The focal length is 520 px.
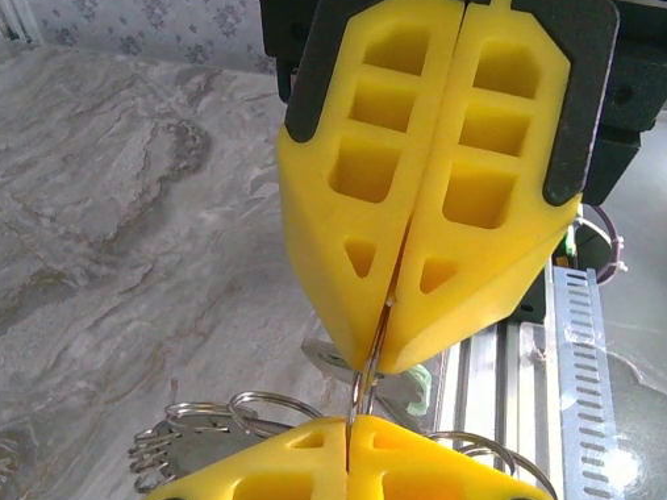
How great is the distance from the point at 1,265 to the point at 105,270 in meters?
0.10

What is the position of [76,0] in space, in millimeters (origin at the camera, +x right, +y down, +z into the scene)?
(-395, -383, 793)

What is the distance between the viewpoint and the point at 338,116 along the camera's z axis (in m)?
0.09

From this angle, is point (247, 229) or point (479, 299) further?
point (247, 229)

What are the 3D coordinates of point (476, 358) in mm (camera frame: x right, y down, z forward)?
(115, 87, 412)

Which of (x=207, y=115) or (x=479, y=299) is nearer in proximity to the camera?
(x=479, y=299)

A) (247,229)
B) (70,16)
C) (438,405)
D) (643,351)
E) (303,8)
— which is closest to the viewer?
(303,8)

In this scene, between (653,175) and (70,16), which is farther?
(70,16)

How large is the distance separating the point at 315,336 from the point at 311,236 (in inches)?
13.63

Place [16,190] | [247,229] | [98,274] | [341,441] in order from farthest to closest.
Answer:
[16,190] → [247,229] → [98,274] → [341,441]

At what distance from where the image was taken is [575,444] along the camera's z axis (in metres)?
0.36

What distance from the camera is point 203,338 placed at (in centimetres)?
42.0

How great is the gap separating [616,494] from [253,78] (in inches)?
24.20

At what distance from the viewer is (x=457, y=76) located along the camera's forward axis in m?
0.09

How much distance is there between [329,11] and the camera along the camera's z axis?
0.10m

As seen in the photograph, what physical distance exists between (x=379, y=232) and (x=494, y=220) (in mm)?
22

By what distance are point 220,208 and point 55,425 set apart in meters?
0.25

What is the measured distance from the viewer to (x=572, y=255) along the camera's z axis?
0.49 meters

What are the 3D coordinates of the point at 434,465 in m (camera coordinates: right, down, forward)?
(0.014, 0.030, 0.071)

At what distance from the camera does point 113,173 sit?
0.56 meters

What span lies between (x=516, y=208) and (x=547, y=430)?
0.34 m

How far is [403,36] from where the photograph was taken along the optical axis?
9.5 centimetres

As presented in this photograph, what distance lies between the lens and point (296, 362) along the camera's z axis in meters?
0.41
